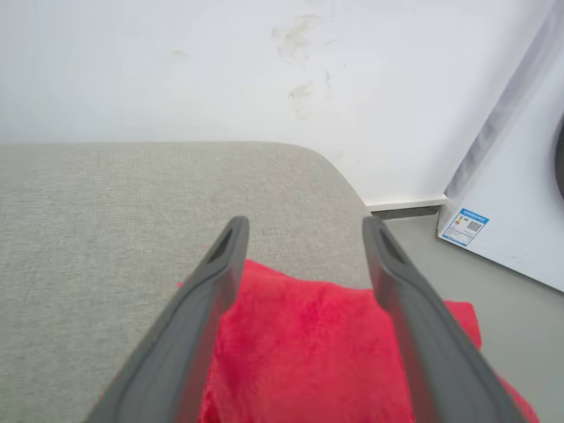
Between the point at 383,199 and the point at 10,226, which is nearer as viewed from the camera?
the point at 10,226

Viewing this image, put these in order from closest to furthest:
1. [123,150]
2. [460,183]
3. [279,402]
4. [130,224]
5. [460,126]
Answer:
[279,402] → [130,224] → [123,150] → [460,126] → [460,183]

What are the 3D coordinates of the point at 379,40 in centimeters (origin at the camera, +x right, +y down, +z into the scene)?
(17.6, -30.9, 50.0)

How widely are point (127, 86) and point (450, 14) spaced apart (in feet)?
1.892

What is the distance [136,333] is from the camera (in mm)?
182

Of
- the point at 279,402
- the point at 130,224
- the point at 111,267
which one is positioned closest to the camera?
the point at 279,402

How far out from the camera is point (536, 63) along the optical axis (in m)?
0.531

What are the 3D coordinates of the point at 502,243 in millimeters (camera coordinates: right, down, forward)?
(569, 83, 700)

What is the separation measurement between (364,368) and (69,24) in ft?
1.761

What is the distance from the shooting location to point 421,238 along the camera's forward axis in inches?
32.96

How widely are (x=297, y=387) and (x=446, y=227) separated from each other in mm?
762

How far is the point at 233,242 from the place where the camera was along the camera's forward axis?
0.094 m

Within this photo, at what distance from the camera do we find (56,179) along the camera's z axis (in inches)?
11.10

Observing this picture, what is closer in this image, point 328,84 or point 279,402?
point 279,402

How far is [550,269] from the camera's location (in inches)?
26.90

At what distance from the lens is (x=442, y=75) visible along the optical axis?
570 mm

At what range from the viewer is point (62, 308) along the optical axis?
0.612 feet

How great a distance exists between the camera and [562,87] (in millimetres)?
474

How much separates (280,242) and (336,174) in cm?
16.2

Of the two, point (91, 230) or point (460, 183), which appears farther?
point (460, 183)

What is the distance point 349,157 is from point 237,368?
0.581 metres

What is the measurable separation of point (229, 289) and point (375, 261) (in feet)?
0.150

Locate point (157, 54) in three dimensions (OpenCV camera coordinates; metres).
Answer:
(-0.189, -0.239, 0.445)
